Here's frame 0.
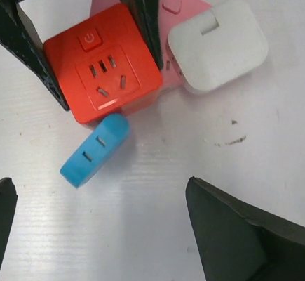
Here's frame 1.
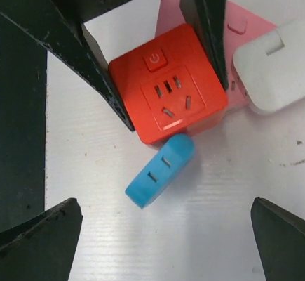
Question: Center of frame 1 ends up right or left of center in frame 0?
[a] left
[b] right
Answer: [a] left

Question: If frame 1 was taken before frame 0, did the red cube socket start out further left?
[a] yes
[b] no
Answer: [b] no

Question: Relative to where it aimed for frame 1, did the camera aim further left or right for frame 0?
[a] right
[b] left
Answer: [a] right

